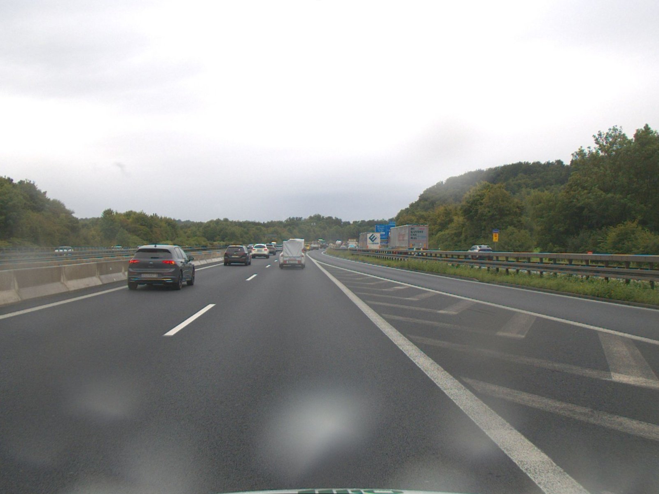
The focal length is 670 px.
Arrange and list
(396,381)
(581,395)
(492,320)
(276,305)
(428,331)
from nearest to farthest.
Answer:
(581,395) → (396,381) → (428,331) → (492,320) → (276,305)

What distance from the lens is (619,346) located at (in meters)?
10.5

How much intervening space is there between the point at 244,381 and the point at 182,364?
4.54 ft

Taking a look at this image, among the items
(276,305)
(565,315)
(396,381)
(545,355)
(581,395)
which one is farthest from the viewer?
(276,305)

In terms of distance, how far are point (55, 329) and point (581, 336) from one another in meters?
9.21

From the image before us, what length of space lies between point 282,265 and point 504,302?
26.6 meters

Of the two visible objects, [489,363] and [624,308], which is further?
[624,308]

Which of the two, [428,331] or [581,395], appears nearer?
[581,395]

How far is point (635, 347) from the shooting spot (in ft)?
34.2

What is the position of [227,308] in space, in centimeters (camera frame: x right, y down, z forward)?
(-250, 142, 1622)

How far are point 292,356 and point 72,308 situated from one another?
27.1 feet

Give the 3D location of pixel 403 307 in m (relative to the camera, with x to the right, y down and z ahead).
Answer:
(1.85, 1.46, 16.85)

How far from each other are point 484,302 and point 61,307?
1116 centimetres

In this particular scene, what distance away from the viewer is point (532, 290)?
2453 centimetres

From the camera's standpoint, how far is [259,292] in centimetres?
2179

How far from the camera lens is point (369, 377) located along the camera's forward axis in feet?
25.7

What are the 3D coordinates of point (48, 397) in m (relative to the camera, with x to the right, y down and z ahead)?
(-2.83, 1.44, 6.65)

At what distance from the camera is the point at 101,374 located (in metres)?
7.76

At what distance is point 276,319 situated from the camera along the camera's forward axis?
542 inches

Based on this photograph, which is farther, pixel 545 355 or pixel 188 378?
pixel 545 355

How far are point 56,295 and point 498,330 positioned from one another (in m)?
12.8

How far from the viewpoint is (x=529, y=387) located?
7.30m

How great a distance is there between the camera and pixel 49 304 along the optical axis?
54.1ft
